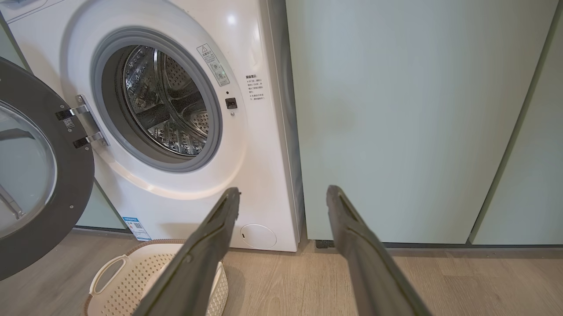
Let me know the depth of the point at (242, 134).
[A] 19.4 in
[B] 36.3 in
A

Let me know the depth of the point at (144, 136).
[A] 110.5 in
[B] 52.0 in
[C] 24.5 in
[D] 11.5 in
C

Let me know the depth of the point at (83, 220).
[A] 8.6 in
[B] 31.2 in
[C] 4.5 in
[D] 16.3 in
B

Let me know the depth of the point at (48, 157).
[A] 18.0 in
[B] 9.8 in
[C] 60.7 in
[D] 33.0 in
A

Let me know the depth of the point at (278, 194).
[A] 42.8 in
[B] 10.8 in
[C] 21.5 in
C

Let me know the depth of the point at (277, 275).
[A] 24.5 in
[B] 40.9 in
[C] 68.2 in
A

